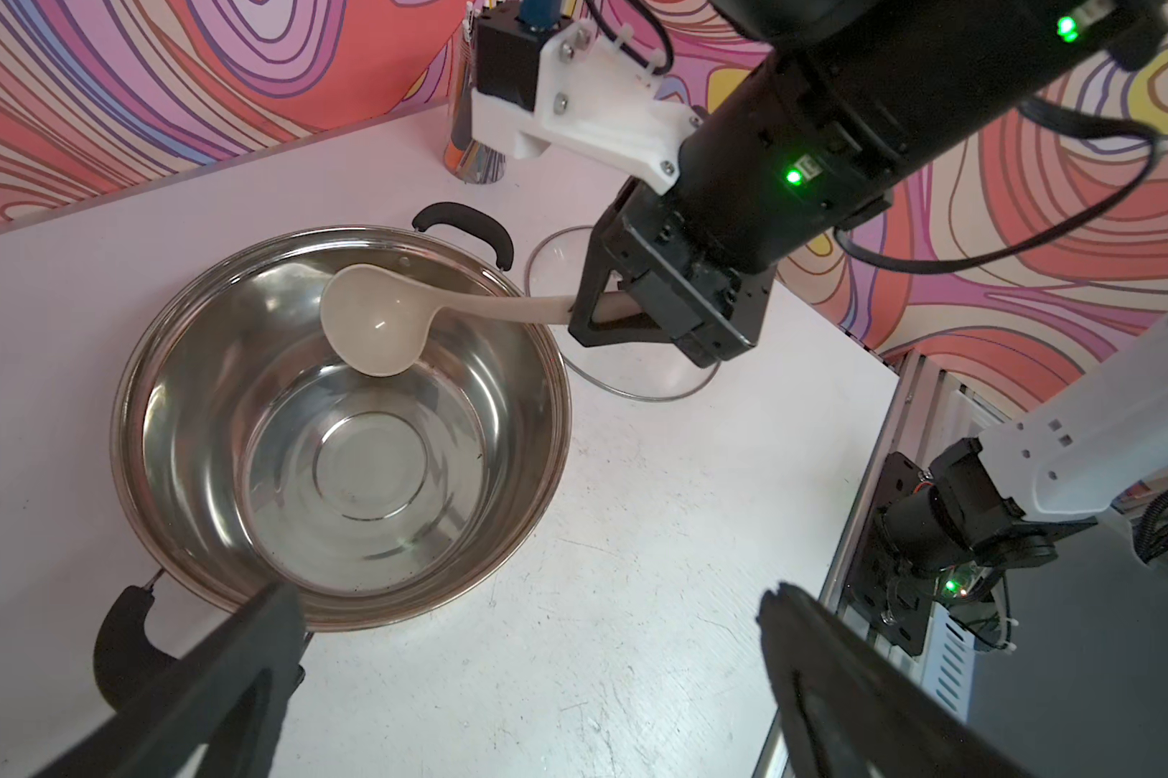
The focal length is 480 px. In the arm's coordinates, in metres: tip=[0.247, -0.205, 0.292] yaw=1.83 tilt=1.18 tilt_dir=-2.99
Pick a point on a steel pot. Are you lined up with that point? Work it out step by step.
Steel pot: pixel (369, 489)
Going straight down, the gripper lands at: (422, 720)
Gap right in the image ~ -0.060 m
Gap up in the image ~ 0.136 m
Image right, in the arm's axes = (cos(yaw), sin(yaw)) = (cos(1.83), sin(1.83)) = (-0.256, 0.967)
Image up, in the arm's axes = (-sin(yaw), cos(yaw)) = (-0.967, -0.256)
Move = gap right * image right + gap up * image up = -0.060 * (-0.256, 0.967) + 0.136 * (-0.967, -0.256) = (-0.116, -0.093) m
Goal = tip + move = (0.247, -0.205) + (-0.116, -0.093) = (0.131, -0.298) m
Distance to move = sqrt((-0.116)**2 + (-0.093)**2) = 0.149 m
Lined up (within 0.02 m)? 0.149 >= 0.02, so no
